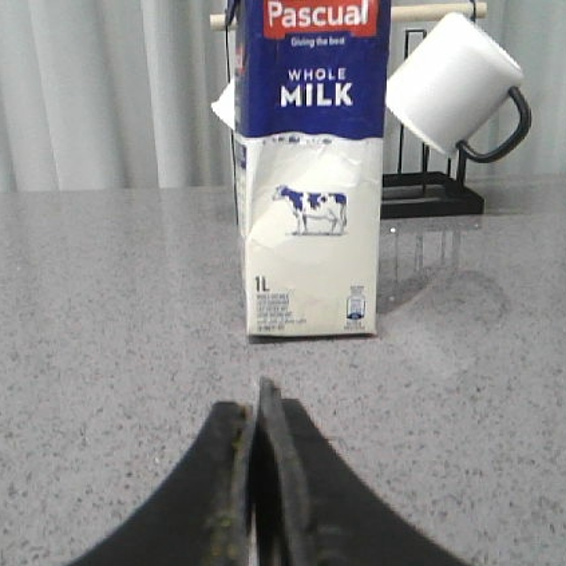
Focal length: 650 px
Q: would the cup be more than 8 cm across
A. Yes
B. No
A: A. Yes
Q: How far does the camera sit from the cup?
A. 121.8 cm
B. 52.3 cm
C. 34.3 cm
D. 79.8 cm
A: B. 52.3 cm
